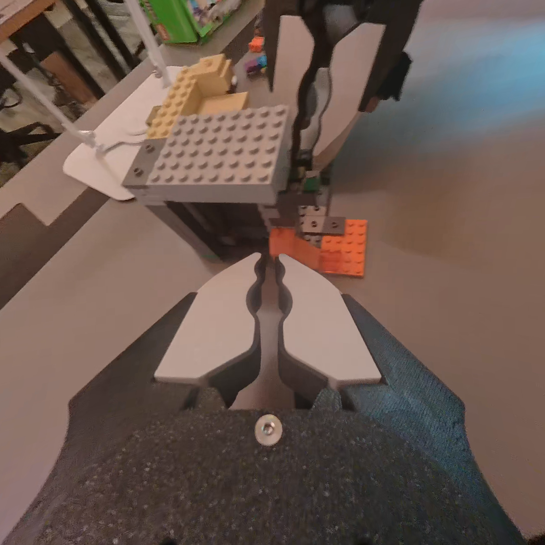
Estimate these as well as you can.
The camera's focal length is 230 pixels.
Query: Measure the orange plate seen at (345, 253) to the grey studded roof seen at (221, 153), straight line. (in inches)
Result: approx. 4.4 in
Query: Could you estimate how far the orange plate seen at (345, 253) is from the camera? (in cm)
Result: approx. 17.5 cm
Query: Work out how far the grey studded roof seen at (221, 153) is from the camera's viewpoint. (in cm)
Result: approx. 10.8 cm
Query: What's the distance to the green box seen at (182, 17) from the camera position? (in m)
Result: approx. 0.338 m
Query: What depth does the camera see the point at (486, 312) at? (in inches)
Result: approx. 5.7 in
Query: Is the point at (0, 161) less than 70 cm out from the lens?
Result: nope
